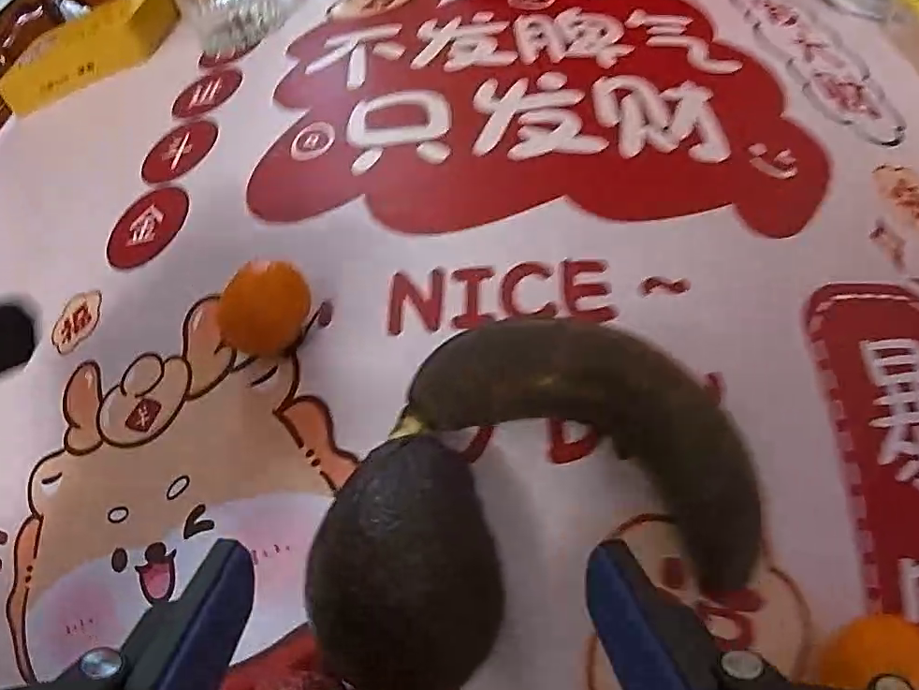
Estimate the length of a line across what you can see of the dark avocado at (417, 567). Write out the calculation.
Actual size ~ 5.4 cm
Opposite edges: (306, 601), (494, 544)
Apparent size = sqrt((494 - 306)**2 + (601 - 544)**2) = 196 px
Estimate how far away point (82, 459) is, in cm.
23.0
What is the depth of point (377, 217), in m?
0.260
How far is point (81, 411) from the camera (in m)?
0.242
